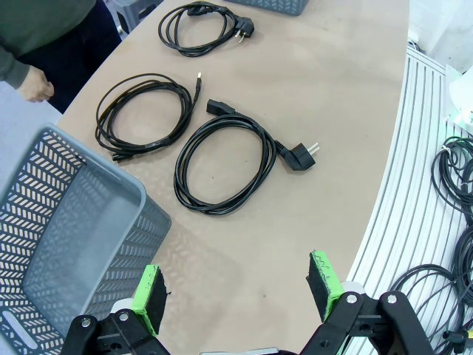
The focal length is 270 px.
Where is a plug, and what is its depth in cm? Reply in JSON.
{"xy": [298, 158], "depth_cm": 37.0}
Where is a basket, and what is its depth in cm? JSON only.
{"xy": [99, 227], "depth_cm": 38.3}
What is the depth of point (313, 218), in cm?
37.0
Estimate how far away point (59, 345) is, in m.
0.29
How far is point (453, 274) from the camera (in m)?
0.44
